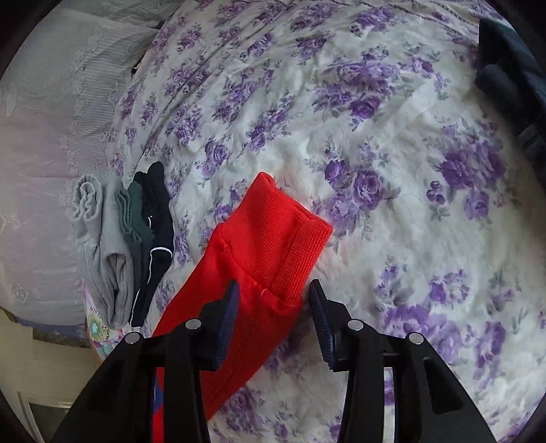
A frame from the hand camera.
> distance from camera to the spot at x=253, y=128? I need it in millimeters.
About 174 millimeters.
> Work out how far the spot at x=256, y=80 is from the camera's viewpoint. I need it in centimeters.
About 18.6 centimeters.
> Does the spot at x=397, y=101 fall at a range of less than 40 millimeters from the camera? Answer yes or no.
No.
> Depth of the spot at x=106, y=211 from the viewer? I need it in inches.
About 8.7 inches.
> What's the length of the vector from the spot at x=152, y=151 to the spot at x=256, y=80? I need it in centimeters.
About 26.1 centimeters.
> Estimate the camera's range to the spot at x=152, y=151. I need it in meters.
About 0.333 meters.
